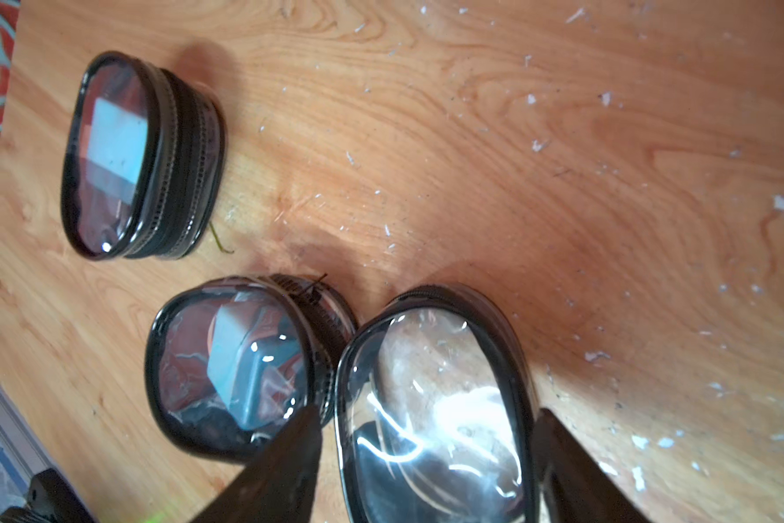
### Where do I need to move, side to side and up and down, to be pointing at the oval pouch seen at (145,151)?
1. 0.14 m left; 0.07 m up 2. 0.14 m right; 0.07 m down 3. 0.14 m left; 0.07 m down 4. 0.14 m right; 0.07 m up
1. 0.14 m left; 0.07 m up

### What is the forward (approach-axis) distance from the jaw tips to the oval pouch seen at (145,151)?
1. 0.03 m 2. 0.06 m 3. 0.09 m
3. 0.09 m

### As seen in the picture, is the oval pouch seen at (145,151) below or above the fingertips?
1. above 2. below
1. above

